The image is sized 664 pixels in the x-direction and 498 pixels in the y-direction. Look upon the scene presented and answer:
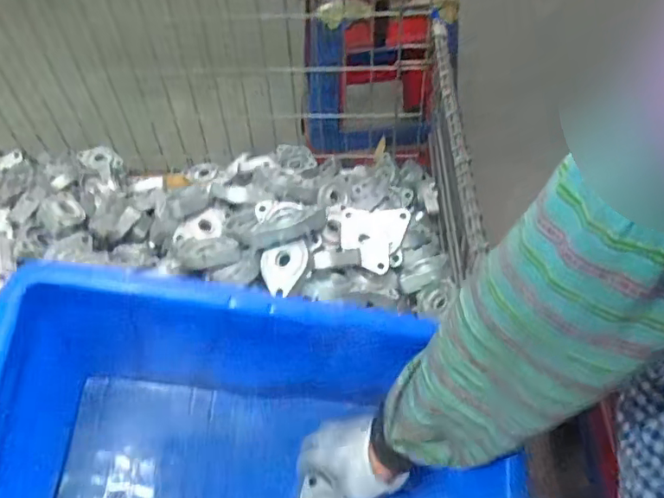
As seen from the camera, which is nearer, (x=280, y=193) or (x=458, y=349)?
(x=458, y=349)

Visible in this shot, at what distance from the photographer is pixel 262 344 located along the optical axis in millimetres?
641

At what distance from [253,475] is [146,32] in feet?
2.437

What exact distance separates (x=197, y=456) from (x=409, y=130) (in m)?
0.756

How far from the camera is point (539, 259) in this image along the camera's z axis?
288 millimetres

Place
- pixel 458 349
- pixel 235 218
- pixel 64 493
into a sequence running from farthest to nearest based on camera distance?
pixel 235 218, pixel 64 493, pixel 458 349

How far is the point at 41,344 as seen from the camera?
55.4cm

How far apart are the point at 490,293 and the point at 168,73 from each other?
0.834 m

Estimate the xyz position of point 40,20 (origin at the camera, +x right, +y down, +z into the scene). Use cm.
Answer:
(-48.9, -38.3, 88.5)

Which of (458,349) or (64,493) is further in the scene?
(64,493)

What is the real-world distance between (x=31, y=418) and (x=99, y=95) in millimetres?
669

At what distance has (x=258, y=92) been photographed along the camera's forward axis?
3.405 ft

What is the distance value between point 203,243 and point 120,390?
0.718 ft

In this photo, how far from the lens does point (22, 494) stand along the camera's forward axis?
0.549 meters

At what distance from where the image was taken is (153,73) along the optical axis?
964 millimetres

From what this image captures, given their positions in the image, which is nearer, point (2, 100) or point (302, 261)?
point (302, 261)

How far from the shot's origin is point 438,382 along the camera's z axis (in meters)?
0.394

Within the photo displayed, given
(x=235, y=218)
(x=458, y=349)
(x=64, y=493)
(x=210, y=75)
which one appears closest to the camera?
(x=458, y=349)

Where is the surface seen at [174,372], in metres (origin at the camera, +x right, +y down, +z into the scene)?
(-0.184, 0.144, 0.616)

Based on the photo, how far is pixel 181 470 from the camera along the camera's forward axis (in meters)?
0.617

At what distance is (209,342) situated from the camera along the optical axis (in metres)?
0.621

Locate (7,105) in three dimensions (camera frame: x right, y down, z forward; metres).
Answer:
(-0.647, -0.285, 1.053)

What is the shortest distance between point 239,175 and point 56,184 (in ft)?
1.102
